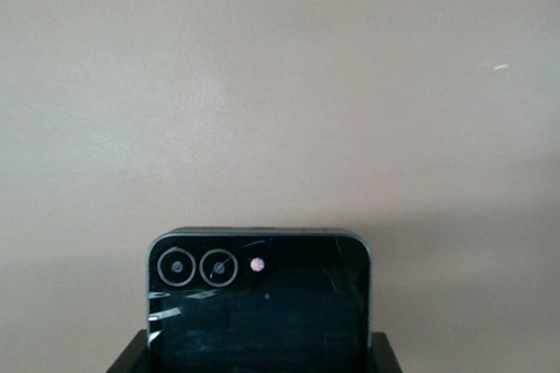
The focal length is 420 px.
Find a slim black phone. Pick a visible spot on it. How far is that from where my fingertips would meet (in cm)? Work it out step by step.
Where the fingertips would meet: at (265, 349), depth ≈ 16.4 cm
Slim black phone: at (260, 330), depth ≈ 13.9 cm
Forward = object depth - fingertip depth = 13.9 - 16.4 = -2.5 cm
Right of the fingertips ≈ 0.0 cm
Down from the fingertips ≈ -1.5 cm
Total distance = √(forward² + right² + down²) = √((-2.5)² + 0.0² + (-1.5)²) = 2.9 cm
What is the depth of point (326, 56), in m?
0.292
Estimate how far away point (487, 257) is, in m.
0.305
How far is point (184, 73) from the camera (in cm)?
29.0
